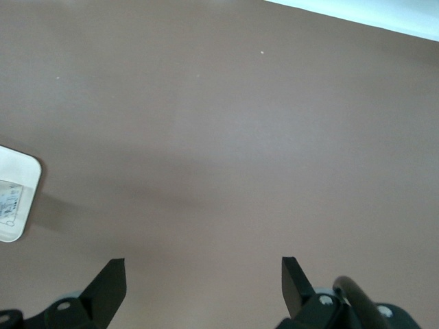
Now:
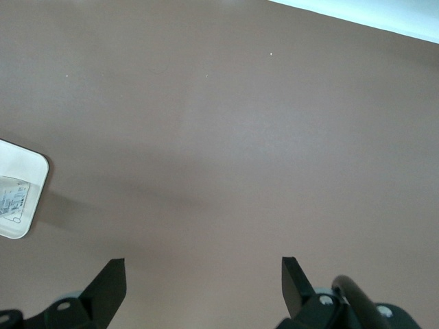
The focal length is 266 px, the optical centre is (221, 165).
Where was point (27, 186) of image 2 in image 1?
[19, 188]
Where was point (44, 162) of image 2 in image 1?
[37, 164]
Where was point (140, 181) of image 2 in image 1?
[134, 182]
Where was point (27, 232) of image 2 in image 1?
[20, 235]
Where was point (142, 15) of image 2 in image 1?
[132, 15]
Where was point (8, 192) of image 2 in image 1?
[1, 195]
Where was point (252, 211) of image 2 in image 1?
[246, 210]
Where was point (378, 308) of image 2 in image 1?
on the gripper
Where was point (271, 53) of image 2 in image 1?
[262, 52]
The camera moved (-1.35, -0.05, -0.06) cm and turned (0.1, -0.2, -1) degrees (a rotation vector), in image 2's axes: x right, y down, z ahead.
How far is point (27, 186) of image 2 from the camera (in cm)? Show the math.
Same point in image 1: (19, 188)
Lens distortion: small
With the camera's turn undone = (19, 188) rotated by (-0.1, 0.2, 1) degrees = (20, 185)
Disparity in x = 20 - 27 = -7 px, too small to triangulate
Depth ≈ 63.1 cm
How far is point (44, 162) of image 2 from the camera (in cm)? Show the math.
Same point in image 1: (37, 164)
Lens distortion: small
With the camera's turn undone = (37, 164) rotated by (-0.1, 0.2, 1) degrees = (38, 161)
Disparity in x = 38 - 44 = -6 px, too small to triangulate
Depth ≈ 62.5 cm
